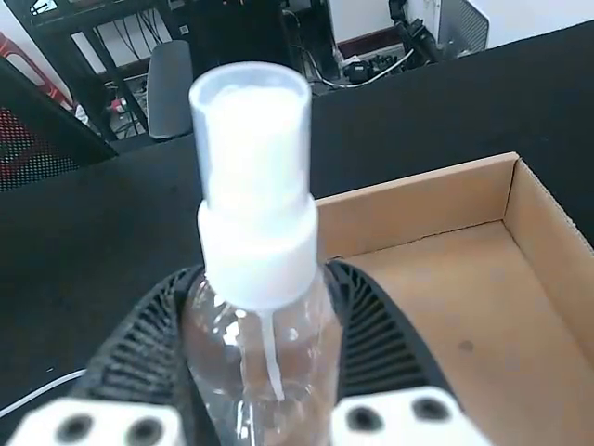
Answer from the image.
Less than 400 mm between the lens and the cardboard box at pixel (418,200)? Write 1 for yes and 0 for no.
1

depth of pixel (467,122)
About 300 mm.

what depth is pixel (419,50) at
About 1460 mm from the camera.

